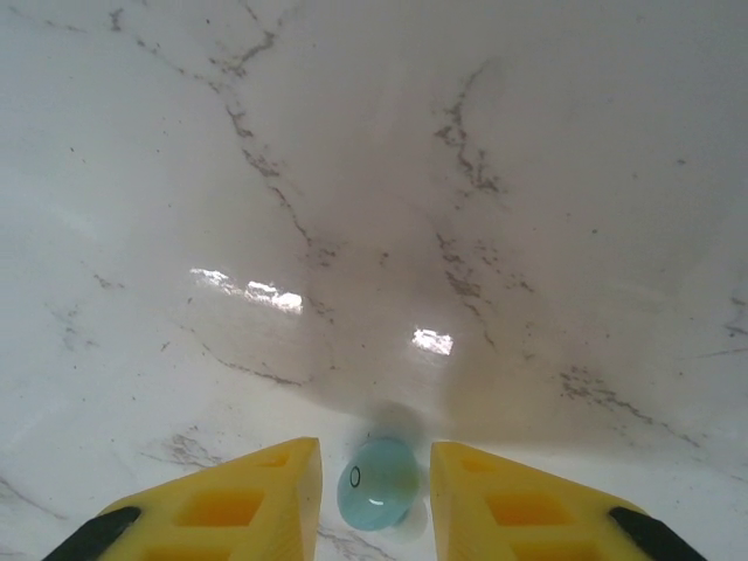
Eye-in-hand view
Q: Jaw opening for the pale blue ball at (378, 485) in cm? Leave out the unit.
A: 1.6
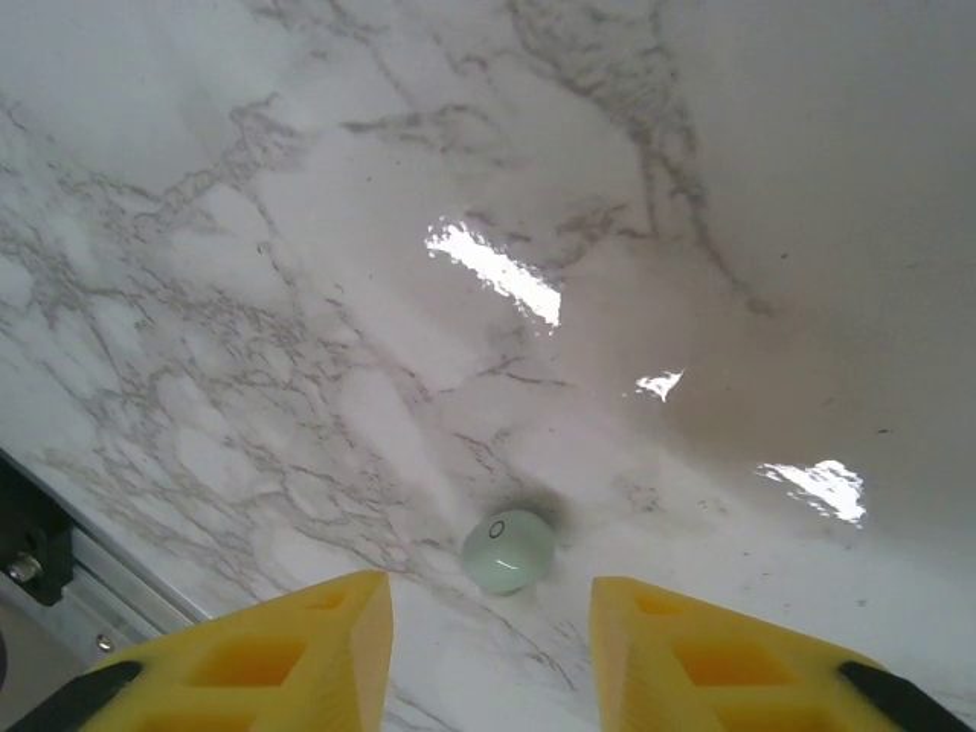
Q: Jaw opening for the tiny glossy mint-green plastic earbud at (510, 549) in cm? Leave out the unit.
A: 2.0
